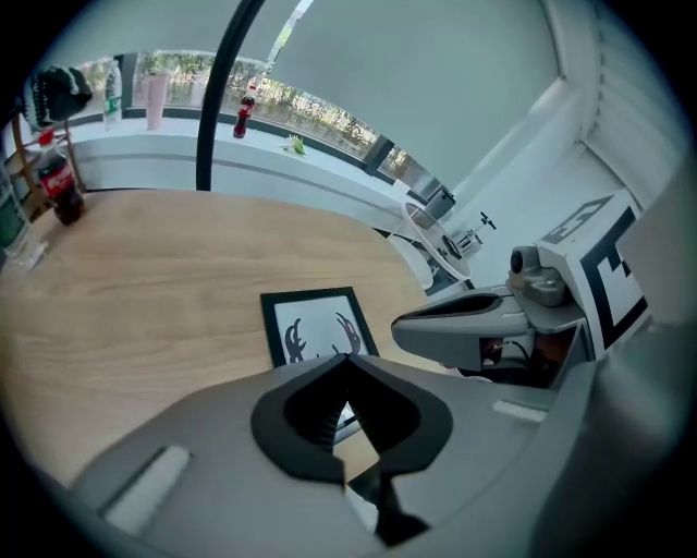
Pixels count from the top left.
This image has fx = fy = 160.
Check the photo: how much farther is pixel [396, 216] than pixel [340, 204]?
(A) 0.504m (B) 0.251m
(B)

Check the photo: how much farther is pixel [490, 227] than pixel [374, 134]?
(A) 0.534m (B) 0.127m (C) 0.260m
(A)

Check the photo: how much farther is pixel [464, 176] than pixel [452, 158]?
(A) 0.183m (B) 0.096m (C) 0.050m
(A)

What is the depth value of pixel [394, 197]?
(A) 1.115m (B) 1.939m (C) 3.373m (D) 0.641m
(A)

